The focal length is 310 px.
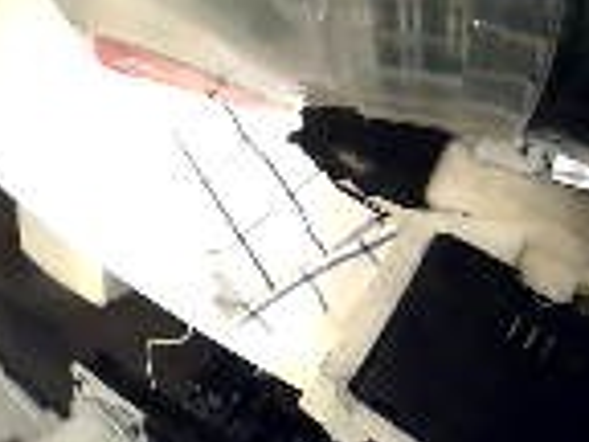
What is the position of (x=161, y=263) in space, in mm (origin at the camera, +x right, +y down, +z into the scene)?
(-150, 45, 337)

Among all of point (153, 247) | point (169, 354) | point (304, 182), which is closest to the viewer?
point (304, 182)

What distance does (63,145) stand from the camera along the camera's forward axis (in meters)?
0.380

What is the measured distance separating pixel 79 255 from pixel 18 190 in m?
0.565

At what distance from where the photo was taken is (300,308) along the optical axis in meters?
0.270

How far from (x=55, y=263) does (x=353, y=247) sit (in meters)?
1.205

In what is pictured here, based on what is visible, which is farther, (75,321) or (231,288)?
(75,321)

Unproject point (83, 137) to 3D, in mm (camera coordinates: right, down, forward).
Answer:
(-271, -118, 362)

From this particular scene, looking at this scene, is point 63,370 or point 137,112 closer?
point 137,112

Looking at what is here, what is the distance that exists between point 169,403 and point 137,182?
272mm

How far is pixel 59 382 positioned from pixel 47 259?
4.380 ft

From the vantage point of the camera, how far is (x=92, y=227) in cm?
37.4

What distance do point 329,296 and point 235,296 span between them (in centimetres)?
11.0

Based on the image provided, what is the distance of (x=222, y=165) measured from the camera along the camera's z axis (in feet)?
0.905

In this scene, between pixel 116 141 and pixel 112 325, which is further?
pixel 112 325

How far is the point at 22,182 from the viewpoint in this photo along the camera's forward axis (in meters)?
0.434

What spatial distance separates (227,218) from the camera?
280mm

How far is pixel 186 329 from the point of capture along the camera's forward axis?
117.1 cm

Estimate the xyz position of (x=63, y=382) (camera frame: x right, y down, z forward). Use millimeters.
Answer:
(-1576, 1033, 1629)

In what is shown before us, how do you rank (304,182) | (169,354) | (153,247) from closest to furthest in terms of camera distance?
(304,182), (153,247), (169,354)

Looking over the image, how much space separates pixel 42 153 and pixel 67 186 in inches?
3.54

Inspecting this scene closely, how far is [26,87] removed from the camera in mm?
410

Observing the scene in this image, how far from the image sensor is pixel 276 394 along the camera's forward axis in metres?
0.708
